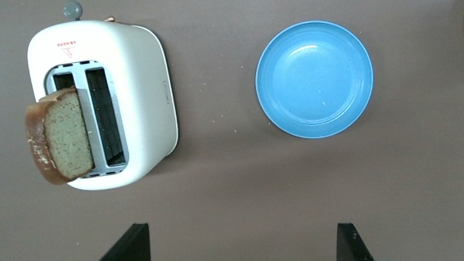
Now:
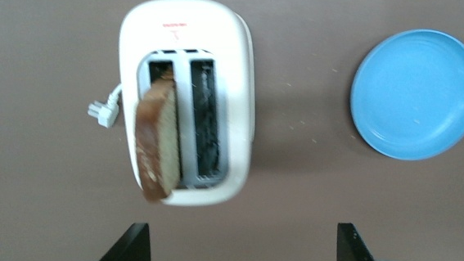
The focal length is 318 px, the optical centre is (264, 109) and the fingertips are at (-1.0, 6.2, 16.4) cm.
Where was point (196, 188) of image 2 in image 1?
[106, 174]
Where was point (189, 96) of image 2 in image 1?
[89, 98]
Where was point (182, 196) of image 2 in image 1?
[95, 182]
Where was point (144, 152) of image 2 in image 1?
[35, 142]
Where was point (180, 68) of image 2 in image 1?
[78, 77]
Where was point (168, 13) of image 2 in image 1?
[61, 35]
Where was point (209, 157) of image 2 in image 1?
[118, 148]
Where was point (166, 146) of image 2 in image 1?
[63, 138]
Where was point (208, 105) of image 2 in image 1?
[110, 105]
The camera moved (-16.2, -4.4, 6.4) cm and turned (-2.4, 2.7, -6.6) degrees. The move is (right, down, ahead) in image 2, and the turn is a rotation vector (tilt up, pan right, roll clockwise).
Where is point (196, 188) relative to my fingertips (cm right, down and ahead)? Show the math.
Same point in image 1: (106, 174)
Lens distortion: small
Without the rotation = (106, 174) rotated by (2.4, -2.7, 6.6) degrees = (82, 142)
Parallax in x = 82 − 196 = -114 px
Pixels from centre = 82 − 264 = -182 px
Depth = (focal length × move right − pixels from centre × move ahead) ÷ parallax = (318 × (-16.2) − (-182) × 6.4) ÷ (-114) = (-5151.6 − (-1164.8)) ÷ (-114) = -3986.8 ÷ (-114) = 35.0 cm
Right of the camera = (x − centre x) × depth ÷ focal length = (196 − 264) × 35.0 ÷ 318 = -7.5 cm
Down from the camera = (y − centre y) × depth ÷ focal length = (188 − 109) × 35.0 ÷ 318 = 8.7 cm
Offset = (right, down, depth) − fingertips = (-7.5, 8.7, 35.0) − (-1.0, 6.2, 16.4) = (-6.5, 2.5, 18.6) cm
Would closing now pinch that exact spot? no
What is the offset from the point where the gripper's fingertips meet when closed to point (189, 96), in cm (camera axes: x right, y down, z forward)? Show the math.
Same point in image 1: (89, 98)
Lens distortion: small
Without the rotation = (89, 98) rotated by (2.4, -2.7, 6.6) degrees = (72, 63)
Parallax in x = 72 − 189 = -117 px
Pixels from centre = 72 − 264 = -192 px
Depth = (focal length × move right − pixels from centre × move ahead) ÷ parallax = (318 × (-16.2) − (-192) × 6.4) ÷ (-117) = (-5151.6 − (-1228.8)) ÷ (-117) = -3922.8 ÷ (-117) = 33.5 cm
Right of the camera = (x − centre x) × depth ÷ focal length = (189 − 264) × 33.5 ÷ 318 = -7.9 cm
Down from the camera = (y − centre y) × depth ÷ focal length = (96 − 109) × 33.5 ÷ 318 = -1.4 cm
Offset = (right, down, depth) − fingertips = (-7.9, -1.4, 33.5) − (-1.0, 6.2, 16.4) = (-6.9, -7.6, 17.1) cm
Would closing now pinch that exact spot? no
